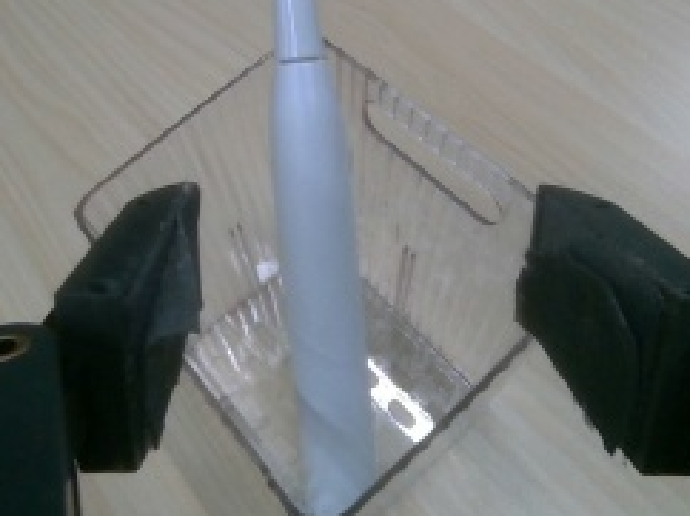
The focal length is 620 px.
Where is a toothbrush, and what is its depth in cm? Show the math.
Location: (309, 152)
Edge pixels: (276, 183), (350, 176)
Size in pixels = √((350 - 276)² + (183 - 176)²) = 74 px
Actual size ≈ 2.2 cm
Depth = focal length · actual size / size in pixels = 620 · 2.2 / 74 = 18.4 cm
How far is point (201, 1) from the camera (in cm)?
38.7
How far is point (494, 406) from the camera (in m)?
0.23
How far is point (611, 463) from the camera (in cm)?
22.1
